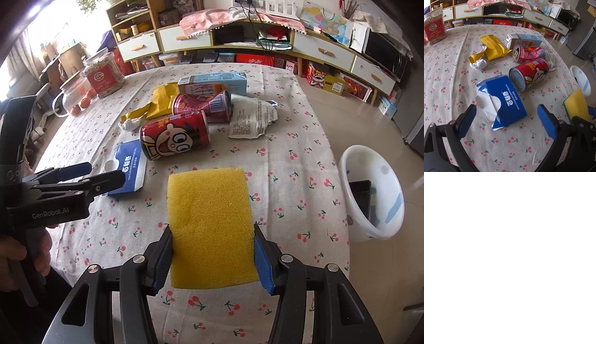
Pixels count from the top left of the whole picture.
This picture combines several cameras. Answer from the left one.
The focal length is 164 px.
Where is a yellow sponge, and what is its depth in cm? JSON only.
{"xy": [209, 228], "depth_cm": 10.5}
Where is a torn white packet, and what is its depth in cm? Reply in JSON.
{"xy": [252, 119], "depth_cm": 21.8}
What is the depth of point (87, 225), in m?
0.183
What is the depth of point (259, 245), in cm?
9.0
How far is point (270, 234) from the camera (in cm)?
15.9
